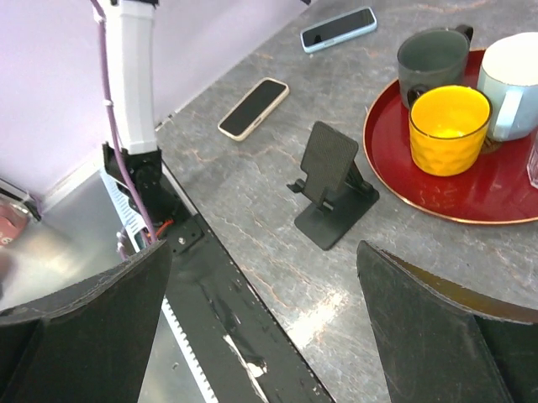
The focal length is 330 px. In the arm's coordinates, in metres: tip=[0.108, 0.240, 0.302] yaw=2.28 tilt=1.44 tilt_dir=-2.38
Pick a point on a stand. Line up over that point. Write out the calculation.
Stand: pixel (333, 186)
Spot straight below the gripper: (355, 346)
Error right in the image ≈ 0.011 m (measured parallel to the ground, though from here the point appears left of the landing spot)
Error up in the image ≈ 0.160 m
Image right, in the arm's axes = (cos(yaw), sin(yaw)) = (cos(2.28), sin(2.28)) = (-0.651, 0.759)
Image up, in the arm's axes = (-sin(yaw), cos(yaw)) = (-0.759, -0.651)
Move = error right · image right + error up · image up = 0.011 · (-0.651, 0.759) + 0.160 · (-0.759, -0.651) = (-0.129, -0.096) m
Target = tip + move = (0.108, 0.240) + (-0.129, -0.096) = (-0.021, 0.144) m
Distance to move = √((-0.129)² + (-0.096)²) = 0.161 m
Lined up to begin with (within 0.02 m)? 0.161 ≥ 0.02, so no
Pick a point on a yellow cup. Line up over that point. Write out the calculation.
Yellow cup: pixel (449, 115)
Spot straight below the gripper: (355, 346)
Error right in the image ≈ 0.171 m
Error up in the image ≈ 0.270 m
Image right, in the arm's axes = (cos(yaw), sin(yaw)) = (cos(2.28), sin(2.28)) = (-0.651, 0.759)
Image up, in the arm's axes = (-sin(yaw), cos(yaw)) = (-0.759, -0.651)
Move = error right · image right + error up · image up = 0.171 · (-0.651, 0.759) + 0.270 · (-0.759, -0.651) = (-0.316, -0.046) m
Target = tip + move = (0.108, 0.240) + (-0.316, -0.046) = (-0.208, 0.194) m
Distance to move = √((-0.316)² + (-0.046)²) = 0.319 m
Lined up to begin with (within 0.02 m)? 0.319 ≥ 0.02, so no
